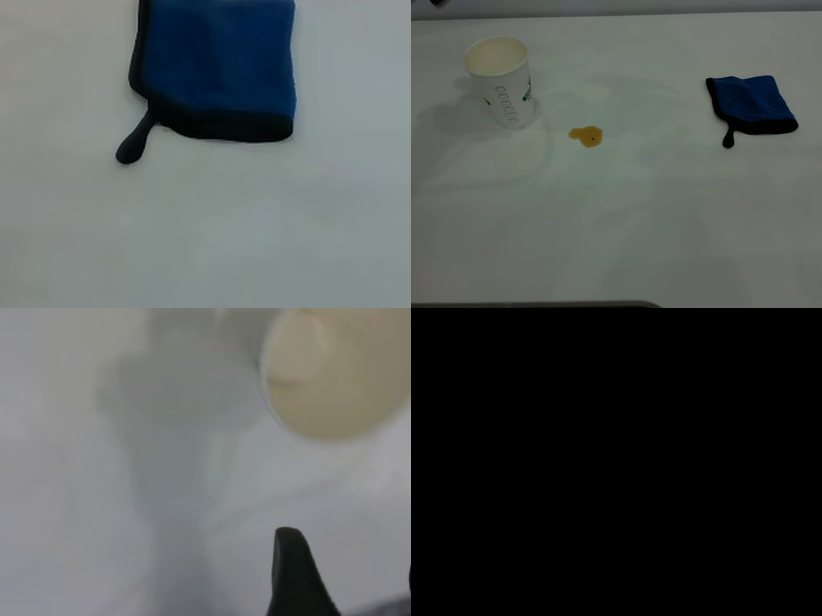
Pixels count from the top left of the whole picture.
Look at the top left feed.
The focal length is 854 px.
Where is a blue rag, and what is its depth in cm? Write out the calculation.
Location: (218, 63)
Edges: (128, 75), (292, 80)
Span in pixels = √((292 − 128)² + (80 − 75)²) = 164 px
Physical span ≈ 11.2 cm
Depth = focal length × physical span / span in pixels = 854 × 11.2 / 164 = 58.3 cm
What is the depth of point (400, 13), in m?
0.62
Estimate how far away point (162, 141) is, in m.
0.57
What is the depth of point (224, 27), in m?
0.59
